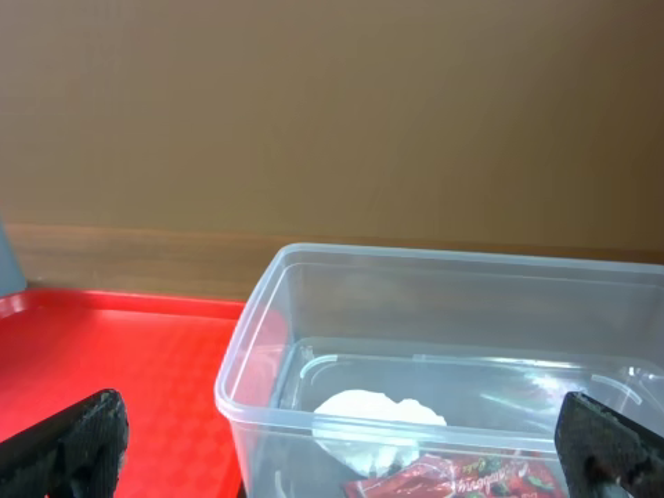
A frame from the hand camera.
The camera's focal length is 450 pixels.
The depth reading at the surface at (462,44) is 20.0 inches.
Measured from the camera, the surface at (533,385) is 14.0 inches away.
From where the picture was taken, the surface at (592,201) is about 22.7 inches away.
